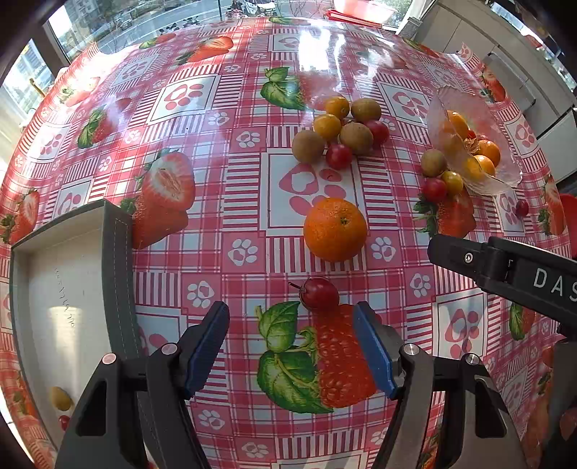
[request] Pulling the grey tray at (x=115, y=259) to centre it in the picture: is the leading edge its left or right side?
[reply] right
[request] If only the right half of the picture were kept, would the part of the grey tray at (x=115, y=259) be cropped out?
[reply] yes
